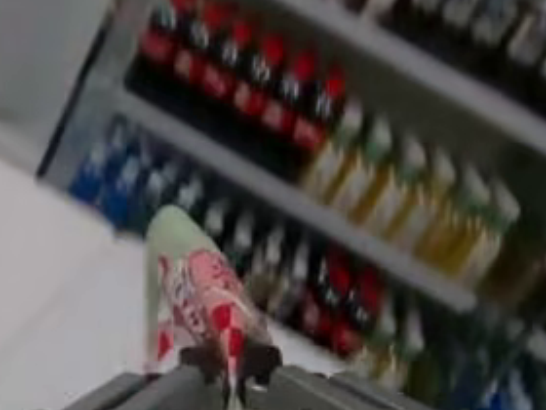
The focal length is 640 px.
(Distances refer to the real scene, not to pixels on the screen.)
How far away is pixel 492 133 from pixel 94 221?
1192 mm

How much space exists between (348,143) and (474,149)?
0.430 metres

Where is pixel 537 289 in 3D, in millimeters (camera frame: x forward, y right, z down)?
(1266, 488, 158)

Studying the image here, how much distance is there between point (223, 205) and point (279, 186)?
8.62 inches

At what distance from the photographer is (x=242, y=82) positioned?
4.292 ft

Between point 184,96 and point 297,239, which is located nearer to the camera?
point 184,96

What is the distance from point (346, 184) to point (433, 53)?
30.8 centimetres

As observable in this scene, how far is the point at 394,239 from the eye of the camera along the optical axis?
1.376 metres

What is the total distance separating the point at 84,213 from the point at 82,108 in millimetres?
707

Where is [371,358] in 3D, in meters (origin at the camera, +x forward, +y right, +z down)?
(1.437, 0.208, 0.333)

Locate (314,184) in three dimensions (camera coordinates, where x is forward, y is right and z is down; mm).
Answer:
(1354, 82, -43)

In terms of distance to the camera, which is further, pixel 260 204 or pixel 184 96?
pixel 260 204

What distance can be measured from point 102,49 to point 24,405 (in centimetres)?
94.1

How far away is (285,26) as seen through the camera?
1553 mm

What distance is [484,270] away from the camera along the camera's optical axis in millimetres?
1375

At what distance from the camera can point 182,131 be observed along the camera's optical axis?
1.311 m

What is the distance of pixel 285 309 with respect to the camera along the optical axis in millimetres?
1416

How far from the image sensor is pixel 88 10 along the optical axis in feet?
6.301

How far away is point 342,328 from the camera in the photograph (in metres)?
1.421

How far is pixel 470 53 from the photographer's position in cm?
129.4
